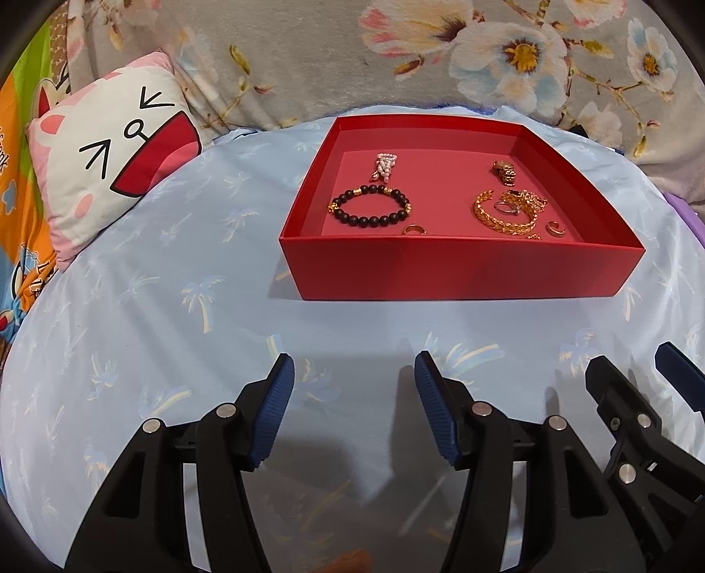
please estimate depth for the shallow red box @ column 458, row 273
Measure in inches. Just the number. 5.3
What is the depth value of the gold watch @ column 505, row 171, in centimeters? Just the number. 23.4
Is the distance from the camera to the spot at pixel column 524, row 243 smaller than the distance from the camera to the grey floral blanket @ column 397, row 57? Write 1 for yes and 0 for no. 1
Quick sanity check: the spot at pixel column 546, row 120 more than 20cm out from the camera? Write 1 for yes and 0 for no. 1
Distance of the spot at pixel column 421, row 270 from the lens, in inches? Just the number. 5.3
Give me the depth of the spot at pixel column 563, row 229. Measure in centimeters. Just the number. 18.7
